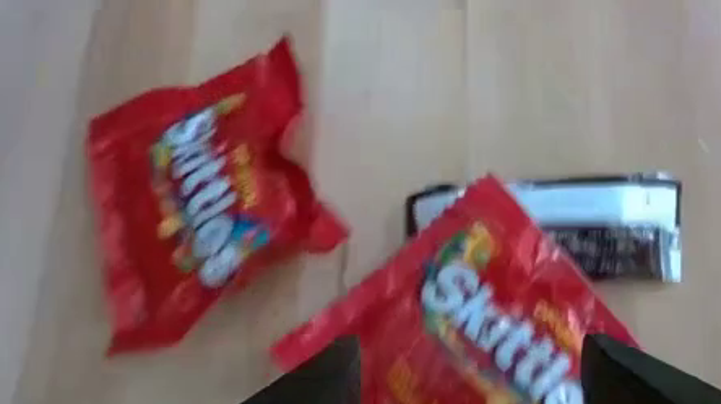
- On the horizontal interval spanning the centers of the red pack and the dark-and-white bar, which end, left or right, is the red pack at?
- Left
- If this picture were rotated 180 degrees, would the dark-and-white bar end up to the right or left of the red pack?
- Left
